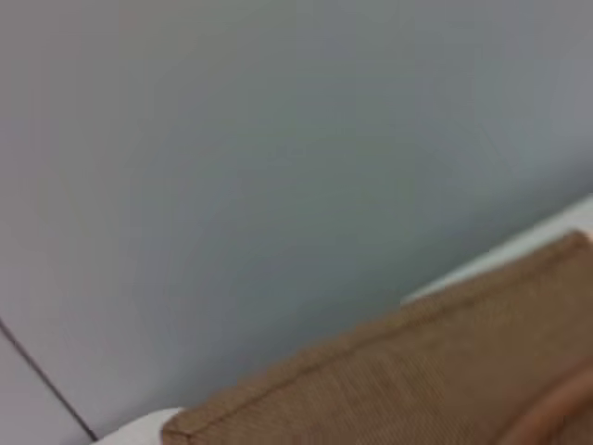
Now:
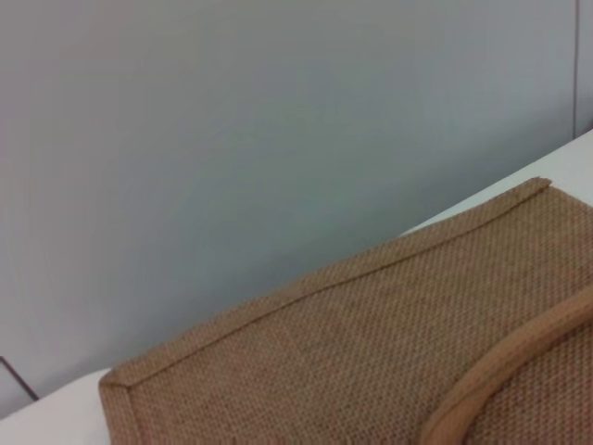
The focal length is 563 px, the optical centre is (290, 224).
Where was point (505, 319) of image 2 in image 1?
[548, 377]
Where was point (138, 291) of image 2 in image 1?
[192, 338]
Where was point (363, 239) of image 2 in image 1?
[403, 284]
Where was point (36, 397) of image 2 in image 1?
[95, 437]
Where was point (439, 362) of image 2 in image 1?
[485, 420]
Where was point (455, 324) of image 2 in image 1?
[499, 381]
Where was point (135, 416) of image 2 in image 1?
out of view
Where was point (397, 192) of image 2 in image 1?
[436, 238]
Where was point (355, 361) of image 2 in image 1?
[403, 415]
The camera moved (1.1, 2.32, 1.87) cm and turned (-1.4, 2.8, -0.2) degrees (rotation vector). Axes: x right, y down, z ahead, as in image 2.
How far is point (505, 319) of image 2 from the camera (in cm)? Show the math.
In image 1: (548, 377)
Lens distortion: small
Corrected for the turn = (548, 377) rotated by (1.4, -2.8, 0.2) degrees = (513, 360)
Disparity in y = 360 − 319 = 41 px
Pixels from centre = 360 − 224 = 136 px
Depth = (focal length × move down − pixels from centre × move ahead) / disparity = (563 × 2.32 − 136 × 1.87) / 41 = (1306.16 − 254.32) / 41 = 1051.84 / 41 = 25.7 cm
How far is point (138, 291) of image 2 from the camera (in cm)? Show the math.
In image 1: (192, 338)
Lens distortion: small
Corrected for the turn = (192, 338) rotated by (1.4, -2.8, 0.2) degrees = (164, 324)
Disparity in y = 324 − 291 = 33 px
Pixels from centre = 324 − 224 = 100 px
Depth = (focal length × move down − pixels from centre × move ahead) / disparity = (563 × 2.32 − 100 × 1.87) / 33 = (1306.16 − 187) / 33 = 1119.16 / 33 = 33.9 cm
